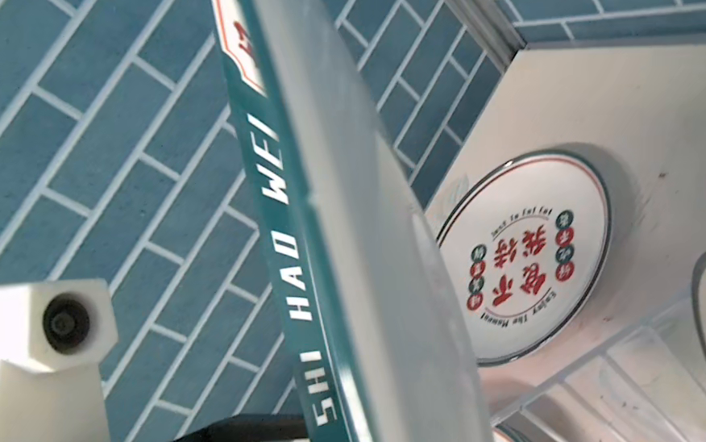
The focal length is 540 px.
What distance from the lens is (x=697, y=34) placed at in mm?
455

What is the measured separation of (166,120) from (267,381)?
0.896 ft

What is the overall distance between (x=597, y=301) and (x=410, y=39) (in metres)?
0.381

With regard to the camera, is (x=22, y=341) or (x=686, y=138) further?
(x=686, y=138)

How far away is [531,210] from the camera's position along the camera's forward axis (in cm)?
48.9

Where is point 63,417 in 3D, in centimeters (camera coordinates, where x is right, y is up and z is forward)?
(-9.7, -6.6, 21.8)

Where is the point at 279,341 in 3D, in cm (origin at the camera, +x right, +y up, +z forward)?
(-7.5, -12.9, 64.2)

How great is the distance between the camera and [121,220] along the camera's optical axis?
56.1cm

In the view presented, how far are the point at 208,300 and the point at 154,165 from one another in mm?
131

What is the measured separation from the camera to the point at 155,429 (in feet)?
1.972

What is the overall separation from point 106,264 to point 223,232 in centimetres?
10.0

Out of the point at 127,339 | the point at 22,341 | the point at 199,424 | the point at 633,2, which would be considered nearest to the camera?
the point at 22,341

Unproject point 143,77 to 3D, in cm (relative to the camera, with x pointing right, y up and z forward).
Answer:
(-16.8, 11.2, 55.0)

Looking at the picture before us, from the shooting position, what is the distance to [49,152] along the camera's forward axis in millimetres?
532

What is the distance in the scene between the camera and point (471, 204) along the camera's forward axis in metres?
0.535

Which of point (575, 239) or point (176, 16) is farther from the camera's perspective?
point (176, 16)

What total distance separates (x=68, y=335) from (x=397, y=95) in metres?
0.492

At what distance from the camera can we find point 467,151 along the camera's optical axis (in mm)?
630

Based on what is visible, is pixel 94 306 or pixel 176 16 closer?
pixel 94 306

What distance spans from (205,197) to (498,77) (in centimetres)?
38.5

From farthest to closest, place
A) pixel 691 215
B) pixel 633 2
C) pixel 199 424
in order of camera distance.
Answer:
pixel 199 424 > pixel 633 2 > pixel 691 215

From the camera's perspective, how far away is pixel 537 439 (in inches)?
14.81

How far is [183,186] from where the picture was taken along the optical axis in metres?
0.576
